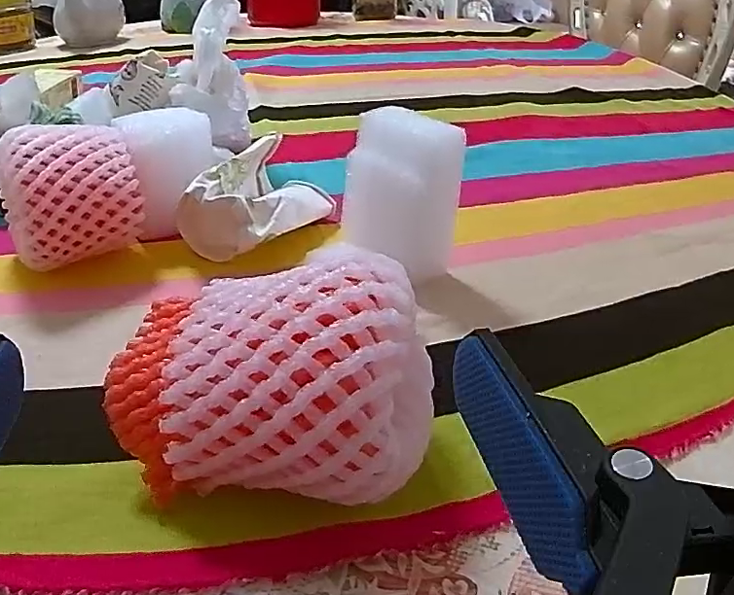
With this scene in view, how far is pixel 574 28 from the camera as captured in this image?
4.681 ft

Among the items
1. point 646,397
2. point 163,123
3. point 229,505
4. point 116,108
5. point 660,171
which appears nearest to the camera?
point 229,505

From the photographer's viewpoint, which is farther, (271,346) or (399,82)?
(399,82)

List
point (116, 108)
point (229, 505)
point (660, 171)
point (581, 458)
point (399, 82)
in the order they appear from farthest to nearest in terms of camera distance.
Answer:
point (399, 82) > point (660, 171) > point (116, 108) > point (229, 505) > point (581, 458)

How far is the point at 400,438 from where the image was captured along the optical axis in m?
0.18

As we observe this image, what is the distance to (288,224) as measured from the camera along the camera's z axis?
0.33 metres

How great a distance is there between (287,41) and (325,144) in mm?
471

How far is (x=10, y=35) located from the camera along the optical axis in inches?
32.60

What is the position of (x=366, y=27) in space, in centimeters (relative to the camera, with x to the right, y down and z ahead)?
(1.1, -47.5, 99.3)

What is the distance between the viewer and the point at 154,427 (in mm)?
177

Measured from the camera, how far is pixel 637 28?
1.25 m

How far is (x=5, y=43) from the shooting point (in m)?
0.83

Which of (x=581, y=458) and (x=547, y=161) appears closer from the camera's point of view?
(x=581, y=458)

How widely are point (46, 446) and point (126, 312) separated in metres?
0.09

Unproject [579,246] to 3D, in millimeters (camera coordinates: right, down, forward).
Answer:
(133, -27, 355)

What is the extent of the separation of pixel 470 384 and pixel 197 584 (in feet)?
0.36

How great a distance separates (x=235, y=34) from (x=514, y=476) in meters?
0.98

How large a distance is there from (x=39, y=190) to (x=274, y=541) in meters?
0.21

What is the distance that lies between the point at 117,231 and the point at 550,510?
0.28m

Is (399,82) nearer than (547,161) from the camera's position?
No

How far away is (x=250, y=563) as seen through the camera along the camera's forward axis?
17.4 cm

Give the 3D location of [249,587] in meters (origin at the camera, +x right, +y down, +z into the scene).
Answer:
(-0.031, 0.091, 0.168)

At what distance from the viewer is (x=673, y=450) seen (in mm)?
217
